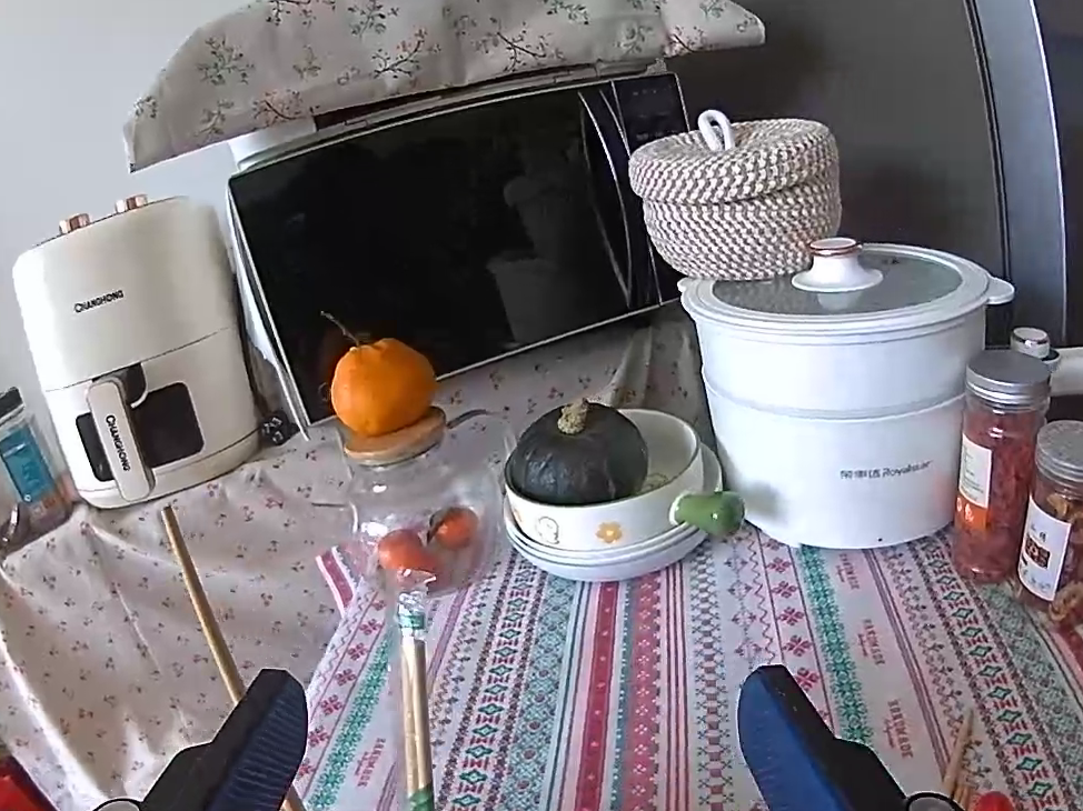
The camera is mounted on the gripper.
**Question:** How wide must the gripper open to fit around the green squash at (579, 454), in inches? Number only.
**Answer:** 3.8

